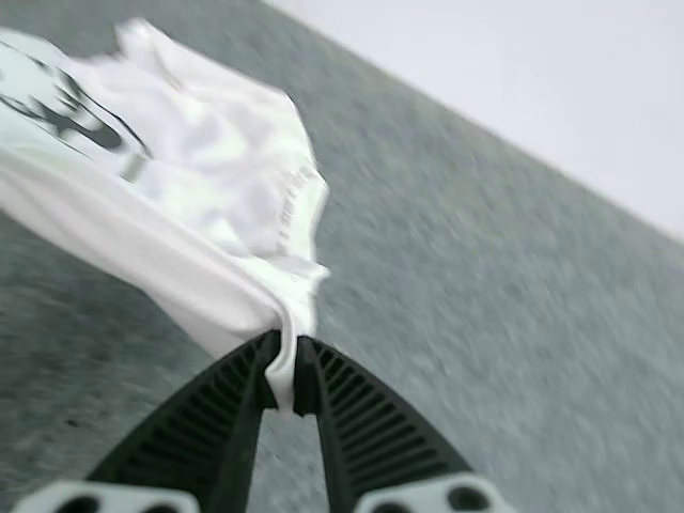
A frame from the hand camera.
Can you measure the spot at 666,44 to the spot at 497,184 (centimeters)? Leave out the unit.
15.7
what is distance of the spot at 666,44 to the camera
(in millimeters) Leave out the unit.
365
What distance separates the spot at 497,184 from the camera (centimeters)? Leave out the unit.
42.0
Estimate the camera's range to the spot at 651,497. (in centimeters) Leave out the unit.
30.3
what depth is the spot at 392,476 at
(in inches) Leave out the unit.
3.2
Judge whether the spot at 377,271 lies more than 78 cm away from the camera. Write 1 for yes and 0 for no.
0
